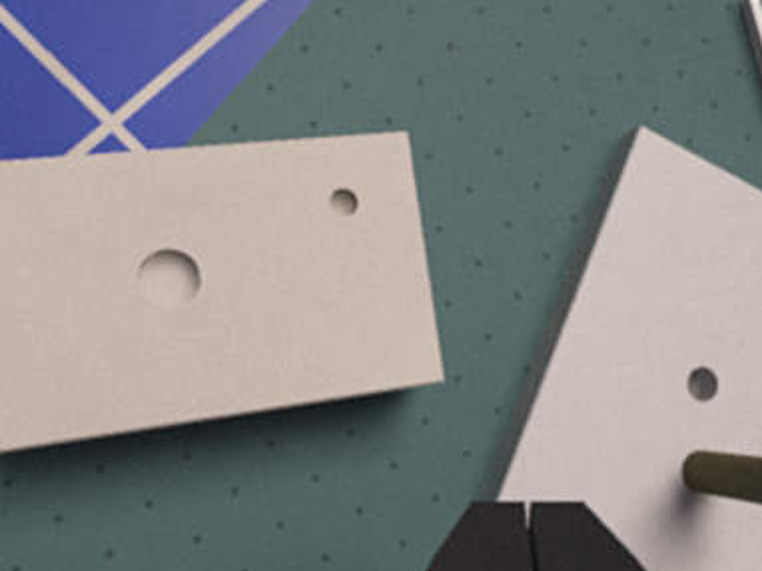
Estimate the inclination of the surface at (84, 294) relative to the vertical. 90°
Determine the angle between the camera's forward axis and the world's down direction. 14°
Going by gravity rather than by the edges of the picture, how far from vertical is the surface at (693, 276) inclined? 90°
